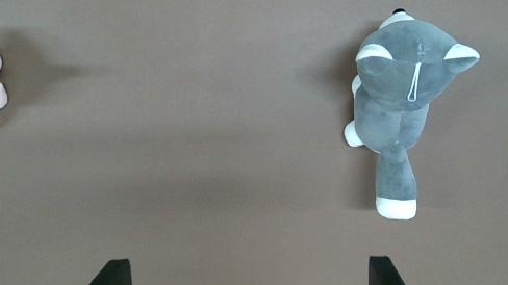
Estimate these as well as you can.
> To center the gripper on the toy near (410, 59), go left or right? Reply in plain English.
Measured against the claw, the toy near (410, 59) lies right.
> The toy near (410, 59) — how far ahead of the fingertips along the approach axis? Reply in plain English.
The approach-axis offset between the TCP and the toy near (410, 59) is 30.2 centimetres.
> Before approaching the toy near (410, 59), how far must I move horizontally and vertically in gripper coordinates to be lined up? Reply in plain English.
The in-plane displacement from the gripper axis to the toy near (410, 59) amounts to 16.4 centimetres right and 9.1 centimetres up.
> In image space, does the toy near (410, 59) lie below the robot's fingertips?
No.
